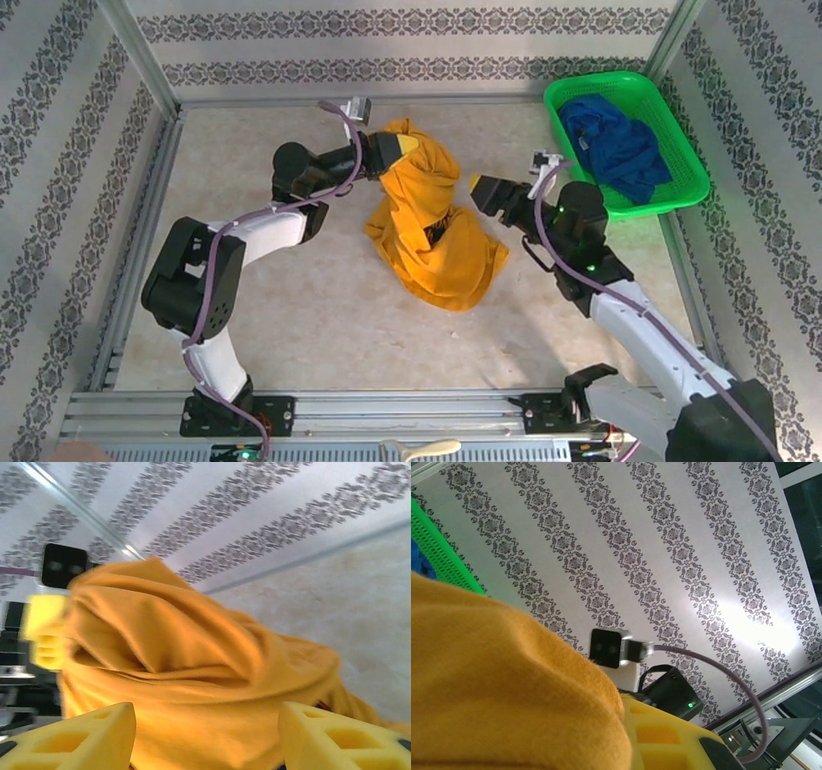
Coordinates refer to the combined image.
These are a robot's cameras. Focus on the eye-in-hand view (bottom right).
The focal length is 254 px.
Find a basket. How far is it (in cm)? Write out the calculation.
Pixel: (443, 545)
Opposite edges: (428, 560), (449, 544)
Size in pixels = sqrt((449 - 428)^2 + (560 - 544)^2) = 26 px
Real size ≈ 5.9 cm
Distance = focal length * real size / size in pixels = 254 * 5.9 / 26 = 57.6 cm
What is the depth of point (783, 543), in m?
0.72
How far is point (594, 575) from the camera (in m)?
0.68
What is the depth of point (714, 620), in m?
0.75
